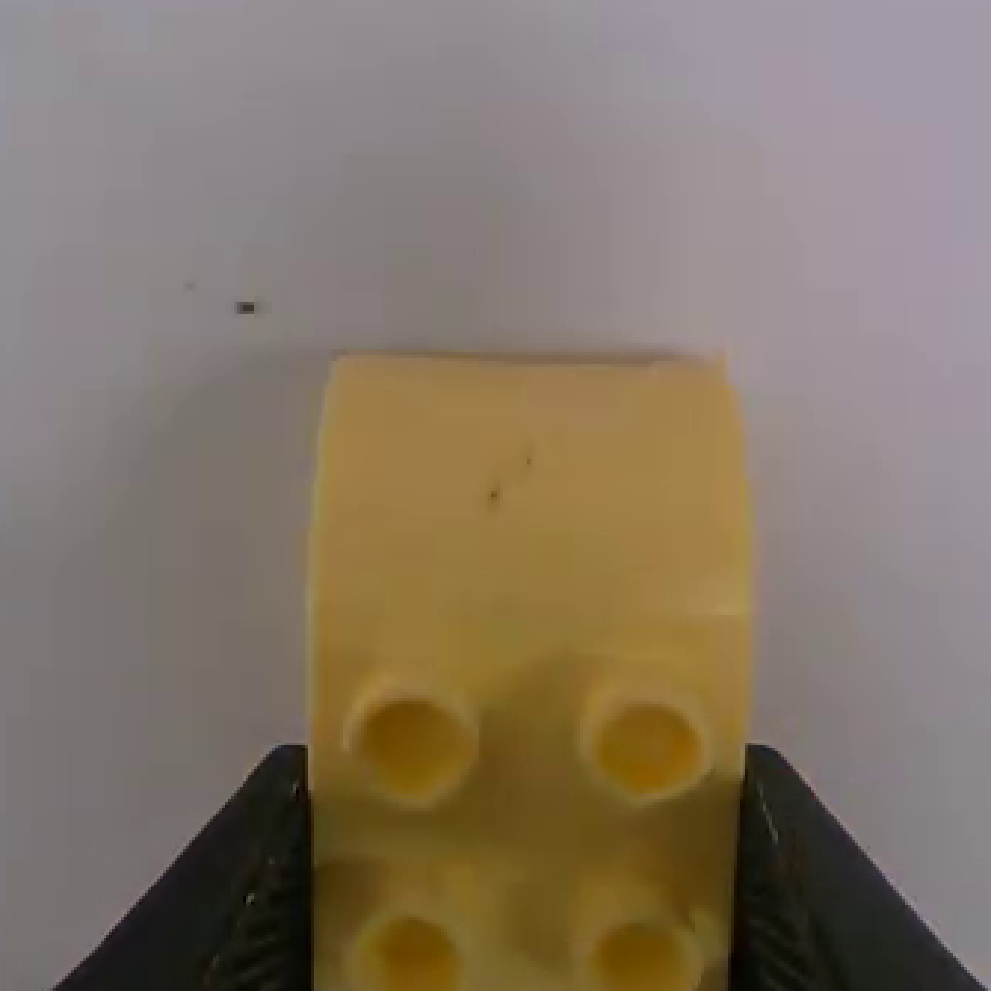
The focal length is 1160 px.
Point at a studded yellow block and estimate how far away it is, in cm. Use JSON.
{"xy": [528, 545], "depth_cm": 8.1}
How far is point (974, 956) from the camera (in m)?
0.114
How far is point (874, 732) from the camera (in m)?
0.109
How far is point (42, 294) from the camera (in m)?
0.097
